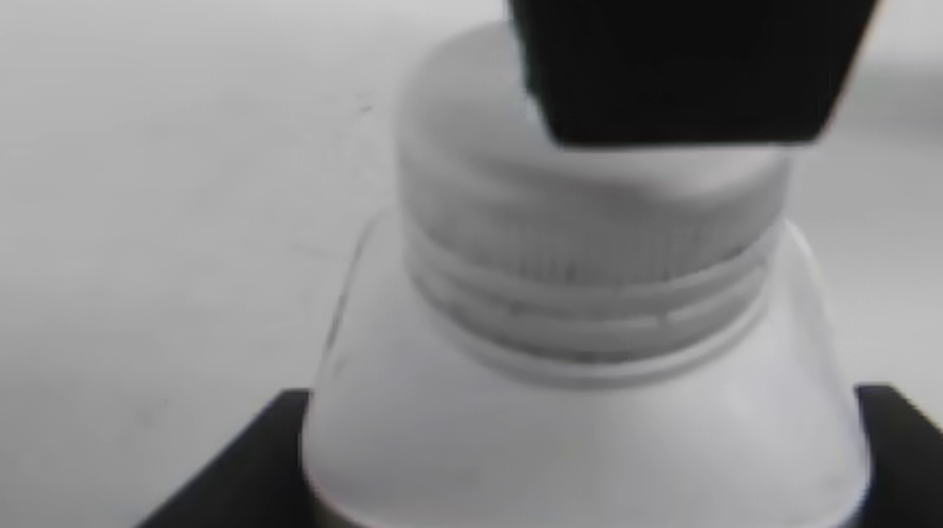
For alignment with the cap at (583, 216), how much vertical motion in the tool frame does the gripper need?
4.0cm up
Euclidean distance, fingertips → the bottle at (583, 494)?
~2.7cm
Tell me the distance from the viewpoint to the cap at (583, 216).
~8.7cm
